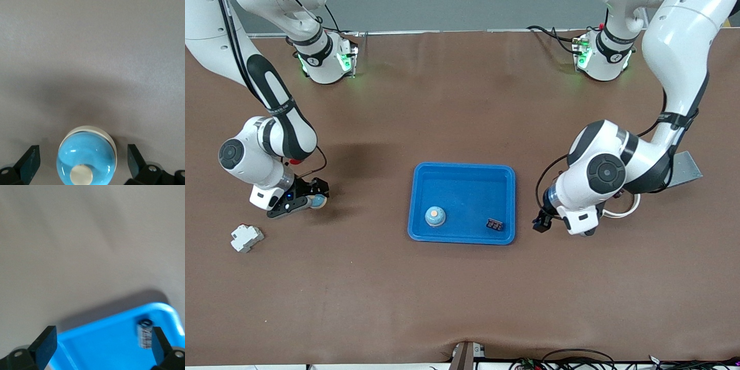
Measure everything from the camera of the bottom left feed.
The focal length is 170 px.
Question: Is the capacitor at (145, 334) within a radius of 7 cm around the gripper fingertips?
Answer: No.

